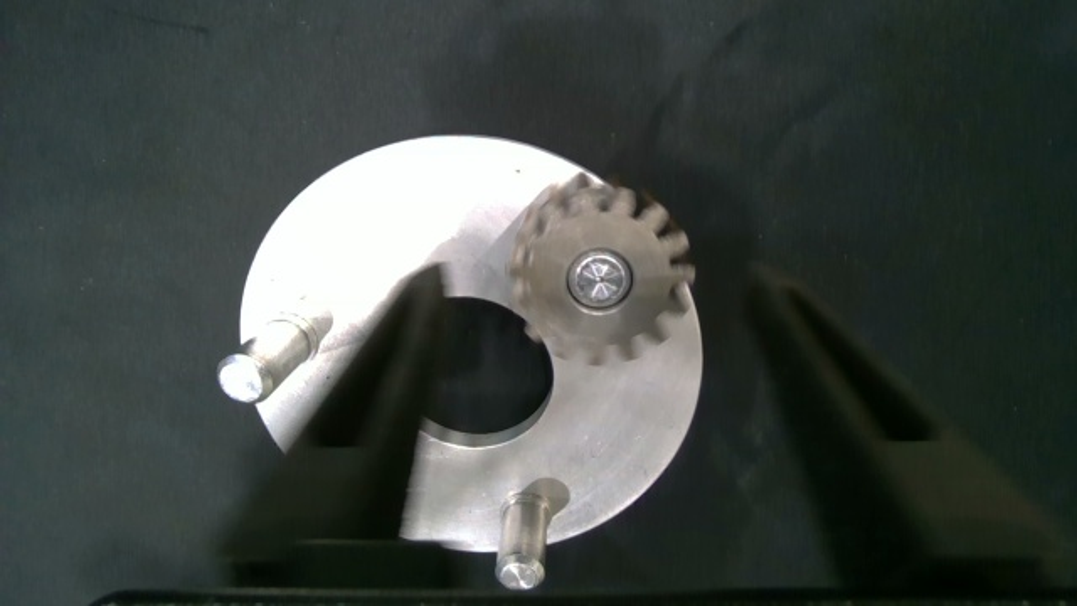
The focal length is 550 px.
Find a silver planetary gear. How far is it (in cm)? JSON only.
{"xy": [599, 275], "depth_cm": 11.4}
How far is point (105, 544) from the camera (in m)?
0.204
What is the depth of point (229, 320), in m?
0.169
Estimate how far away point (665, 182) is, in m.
0.148
